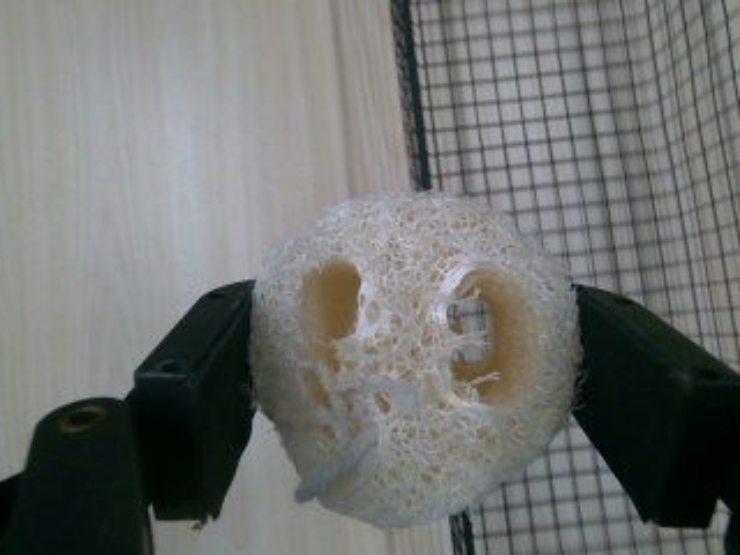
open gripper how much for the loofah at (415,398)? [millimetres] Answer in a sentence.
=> The real width of the loofah at (415,398) is roughly 58 mm.
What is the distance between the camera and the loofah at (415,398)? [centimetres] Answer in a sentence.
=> The z-distance from the camera to the loofah at (415,398) is 8.1 cm.
